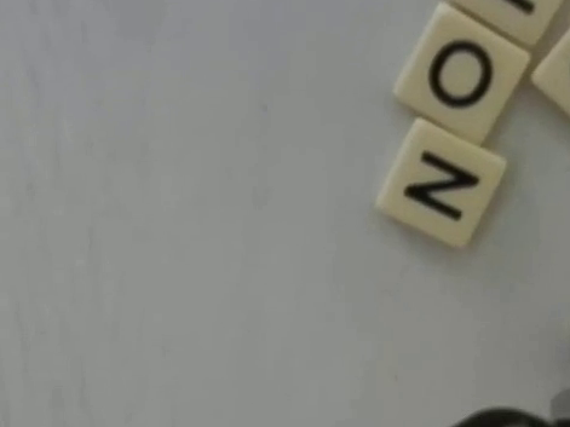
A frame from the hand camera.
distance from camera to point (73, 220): 0.181 m
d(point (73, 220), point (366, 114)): 0.059 m
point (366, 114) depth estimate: 0.166 m
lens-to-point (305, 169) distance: 0.171 m
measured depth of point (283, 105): 0.169 m
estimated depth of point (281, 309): 0.177 m
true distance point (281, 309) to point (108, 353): 0.036 m
